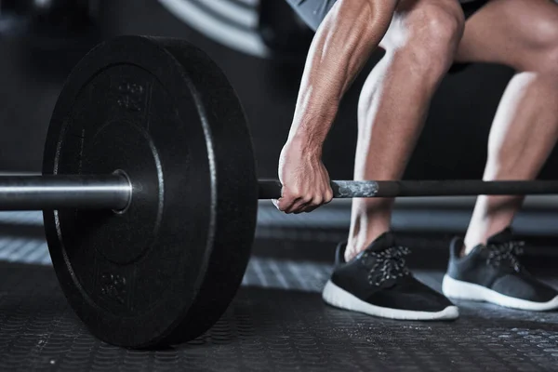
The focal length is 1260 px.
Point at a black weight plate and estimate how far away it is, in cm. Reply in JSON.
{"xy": [168, 201], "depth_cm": 190.3}
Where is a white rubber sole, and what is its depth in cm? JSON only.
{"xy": [378, 311], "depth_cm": 231.8}
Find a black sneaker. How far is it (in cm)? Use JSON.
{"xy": [384, 285], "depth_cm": 236.0}
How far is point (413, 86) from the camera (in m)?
2.352
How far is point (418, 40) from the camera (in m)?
2.350
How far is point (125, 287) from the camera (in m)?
1.964
